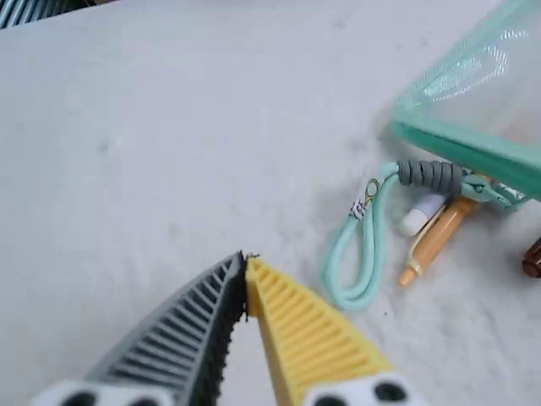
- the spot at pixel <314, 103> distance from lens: 28.3 cm.
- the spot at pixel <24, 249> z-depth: 26.7 cm.
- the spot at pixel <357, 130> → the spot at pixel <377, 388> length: 20.9 cm.
